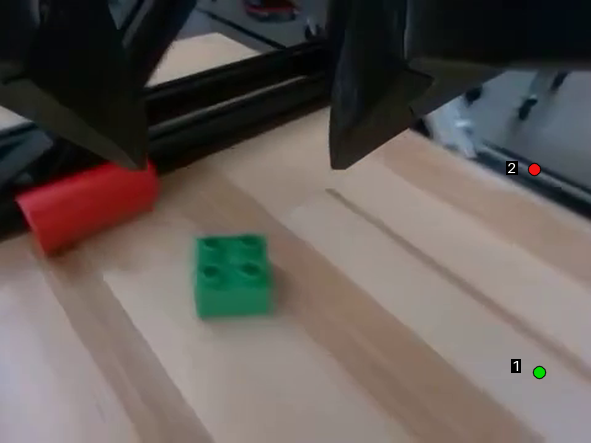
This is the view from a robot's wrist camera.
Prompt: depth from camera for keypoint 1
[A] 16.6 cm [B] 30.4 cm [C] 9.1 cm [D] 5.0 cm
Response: A

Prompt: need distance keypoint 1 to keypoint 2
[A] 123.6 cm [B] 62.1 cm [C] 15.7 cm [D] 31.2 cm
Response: C

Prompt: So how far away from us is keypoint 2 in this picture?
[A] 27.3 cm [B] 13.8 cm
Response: A

